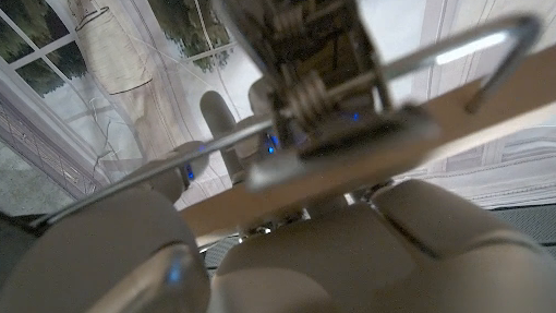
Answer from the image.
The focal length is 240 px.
Does point (41, 35) fall at a range of less than 30 inches from the camera?
=> yes
How much larger is the depth of point (435, 70) than that of point (367, 10), in inches? A rough figure will do.
=> 3 inches
Estimate the depth separation of point (16, 169) relative to point (109, 123). Report lengths in inches. A rough figure will do.
=> 7 inches
camera to point (33, 166) distance pls
Report lengths in inches. A rough figure will do.
=> 24 inches
What's the camera's distance to point (527, 156), in inches? A rough figure will do.
=> 19 inches
